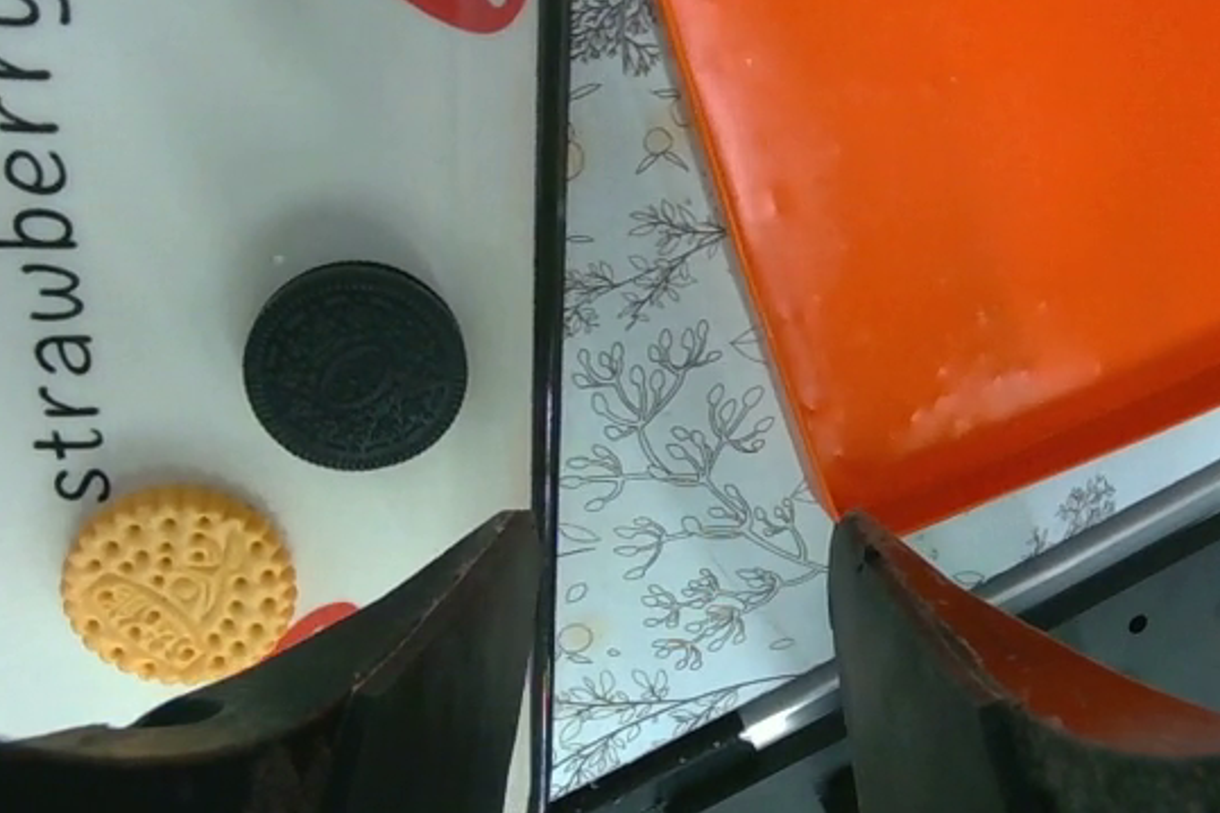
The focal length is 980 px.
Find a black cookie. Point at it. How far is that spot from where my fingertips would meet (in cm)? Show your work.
Where the fingertips would meet: at (680, 535), depth ~ 14.9 cm
Black cookie: at (354, 352), depth ~ 20.8 cm
Ahead = object depth - fingertip depth = 20.8 - 14.9 = 5.9 cm
Right of the fingertips ~ -7.0 cm
Down from the fingertips ~ -3.1 cm
Total distance = sqrt(ahead**2 + right**2 + down**2) = sqrt(5.9**2 + (-7.0)**2 + (-3.1)**2) = 9.7 cm
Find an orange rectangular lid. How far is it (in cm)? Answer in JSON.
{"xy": [1153, 114], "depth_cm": 24.3}
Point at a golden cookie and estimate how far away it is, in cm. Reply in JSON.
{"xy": [179, 574], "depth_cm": 21.4}
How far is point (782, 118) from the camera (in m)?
0.22
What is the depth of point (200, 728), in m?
0.07
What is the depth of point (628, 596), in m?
0.26
